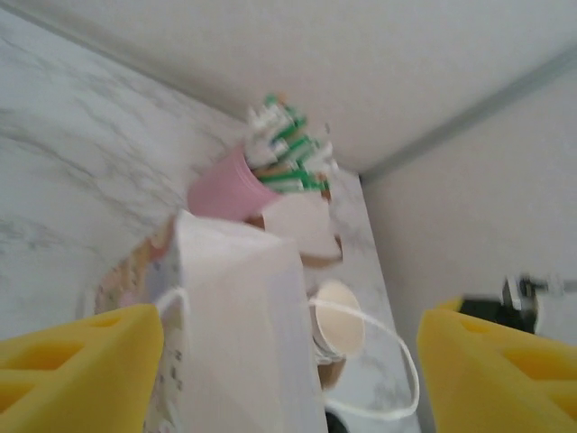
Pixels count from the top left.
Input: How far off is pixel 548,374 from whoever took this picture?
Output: It's roughly 6.7 centimetres from the lens.
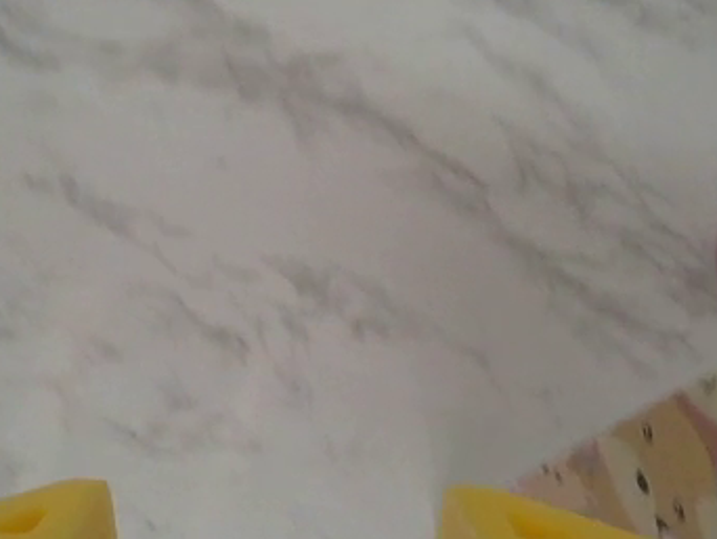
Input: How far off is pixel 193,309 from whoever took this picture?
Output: It's roughly 42.9 centimetres from the lens.
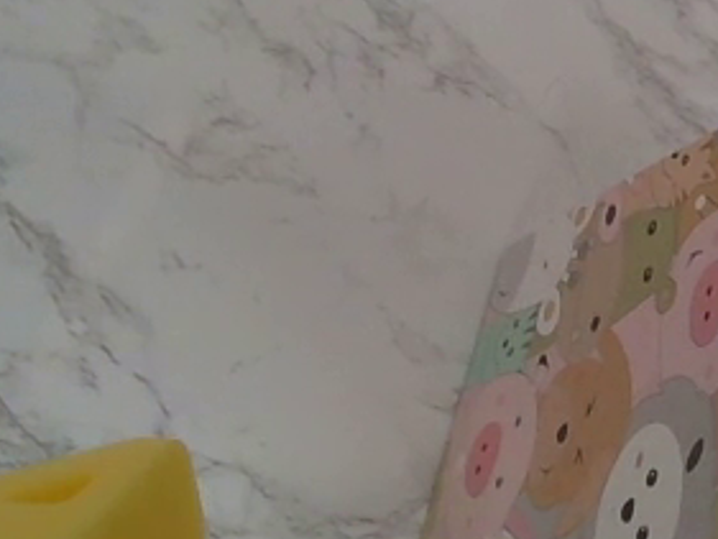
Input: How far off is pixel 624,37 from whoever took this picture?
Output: It's roughly 50.9 centimetres from the lens.
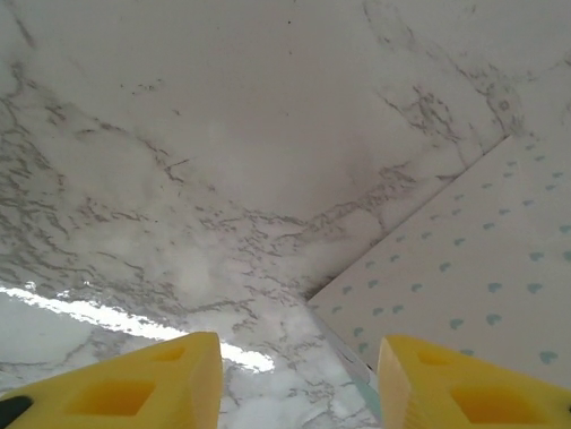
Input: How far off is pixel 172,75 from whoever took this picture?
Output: It's roughly 12.1 centimetres from the lens.
